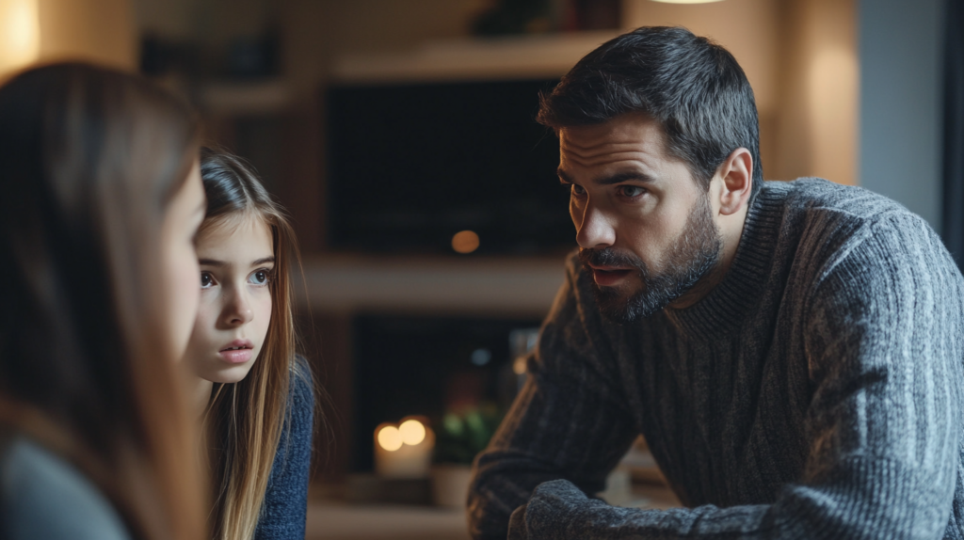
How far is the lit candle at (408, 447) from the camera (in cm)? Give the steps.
Opposite edges: (408, 416), (408, 478)
True size ≈ 11.8 cm
Size in the image = 478 - 416 = 62 px
Focal length ≈ 790 px
Depth = focal length × true size / size in the image = 790 × 11.8 / 62 = 150.4 cm
